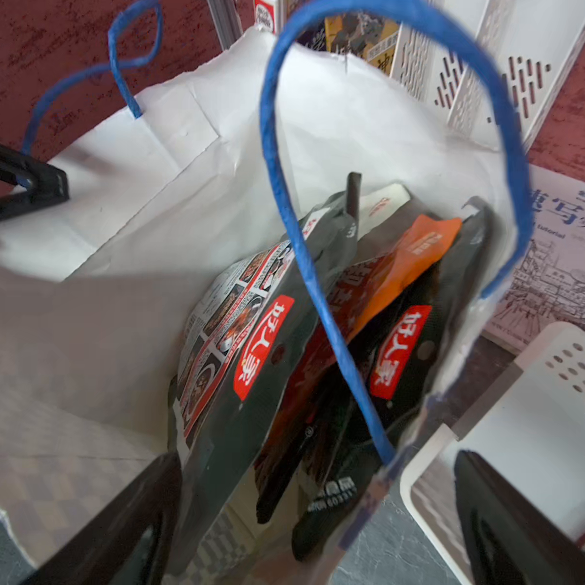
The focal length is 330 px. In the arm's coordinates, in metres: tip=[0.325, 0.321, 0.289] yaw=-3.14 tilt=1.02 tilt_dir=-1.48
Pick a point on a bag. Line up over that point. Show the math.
Bag: at (53, 459)
Spot straight below the gripper: (328, 482)
Offset right in the picture ≈ -0.127 m
Offset up in the picture ≈ 0.008 m
Picture right, in the arm's axes = (cos(yaw), sin(yaw)) = (cos(-3.14), sin(-3.14)) = (-1.000, -0.002)
Picture up, in the arm's axes = (-sin(yaw), cos(yaw)) = (0.002, -1.000)
Move = offset right × picture right + offset up × picture up = -0.127 × (-1.000, -0.002) + 0.008 × (0.002, -1.000) = (0.127, -0.008) m
Target = tip + move = (0.325, 0.321) + (0.127, -0.008) = (0.452, 0.313) m
Distance to move = √(0.127² + (-0.008)²) = 0.127 m
Lined up before moving (within 0.02 m)? 0.127 ≥ 0.02, so no
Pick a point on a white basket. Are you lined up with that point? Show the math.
White basket: at (579, 427)
Spot straight below the gripper: (328, 482)
Offset right in the picture ≈ 0.230 m
Offset up in the picture ≈ 0.056 m
Picture right, in the arm's axes = (cos(yaw), sin(yaw)) = (cos(-3.14), sin(-3.14)) = (-1.000, -0.002)
Picture up, in the arm's axes = (-sin(yaw), cos(yaw)) = (0.002, -1.000)
Move = offset right × picture right + offset up × picture up = 0.230 × (-1.000, -0.002) + 0.056 × (0.002, -1.000) = (-0.230, -0.056) m
Target = tip + move = (0.325, 0.321) + (-0.230, -0.056) = (0.095, 0.265) m
Distance to move = √((-0.230)² + (-0.056)²) = 0.237 m
Lined up (within 0.02 m)? 0.237 ≥ 0.02, so no
